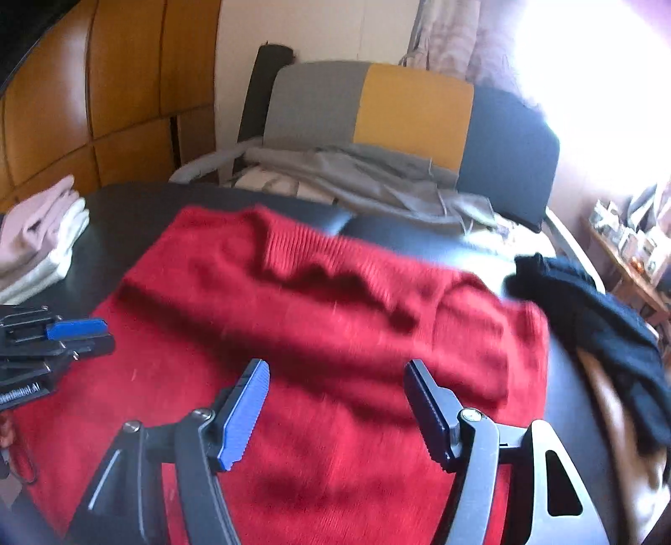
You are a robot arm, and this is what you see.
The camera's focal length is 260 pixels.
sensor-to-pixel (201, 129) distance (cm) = 103.6
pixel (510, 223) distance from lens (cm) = 64.0
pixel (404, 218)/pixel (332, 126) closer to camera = pixel (404, 218)
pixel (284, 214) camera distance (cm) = 38.7
